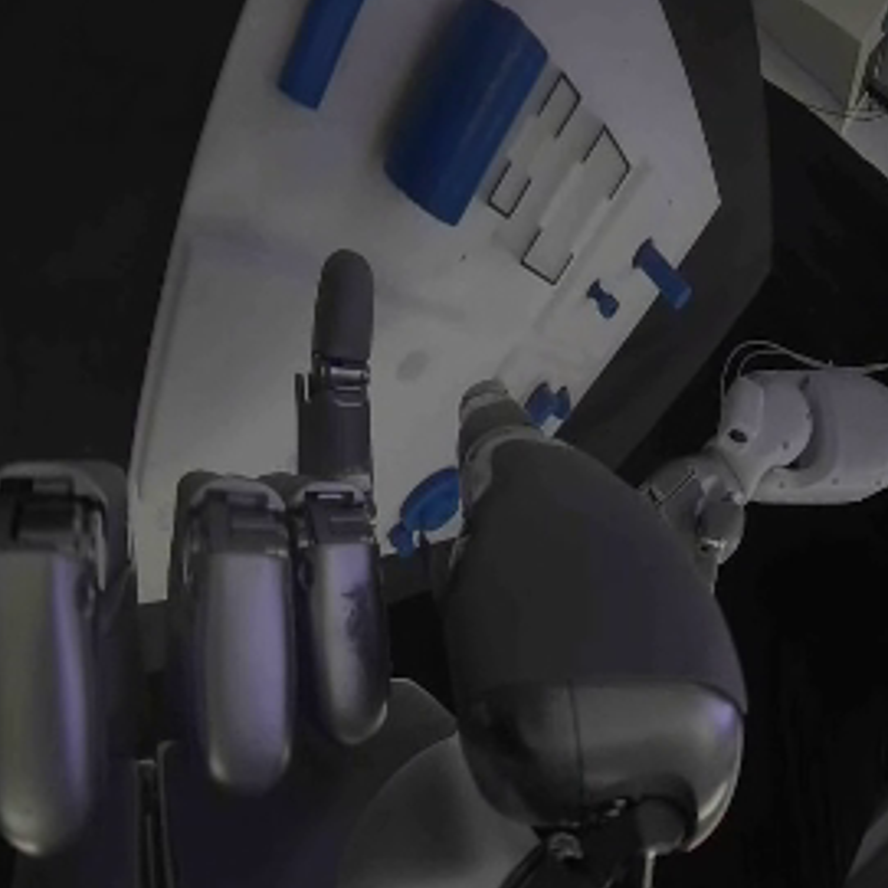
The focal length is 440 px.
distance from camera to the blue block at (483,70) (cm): 11.8
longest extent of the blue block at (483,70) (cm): 5.9
